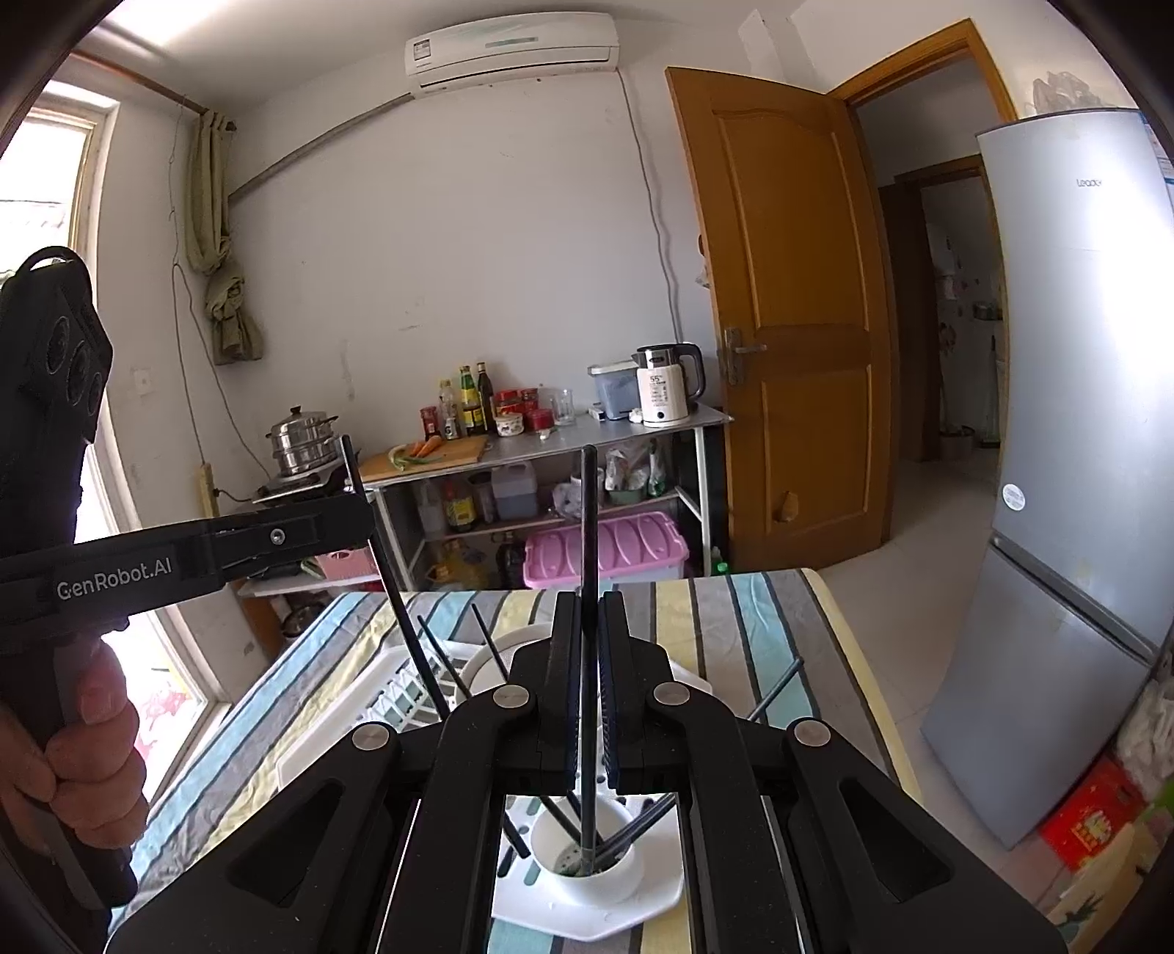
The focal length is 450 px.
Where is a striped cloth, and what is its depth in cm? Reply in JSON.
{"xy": [735, 630], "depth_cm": 48.0}
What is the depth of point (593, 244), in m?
1.519
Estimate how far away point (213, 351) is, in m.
1.297
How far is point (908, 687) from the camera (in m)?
1.017
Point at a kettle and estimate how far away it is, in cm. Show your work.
Location: (666, 402)
Edges: (664, 344), (678, 421)
Apparent size = sqrt((678 - 664)^2 + (421 - 344)^2) = 78 px
Real size ≈ 23.0 cm
Distance from the camera = focal length * real size / apparent size = 450 * 23.0 / 78 = 132.7 cm
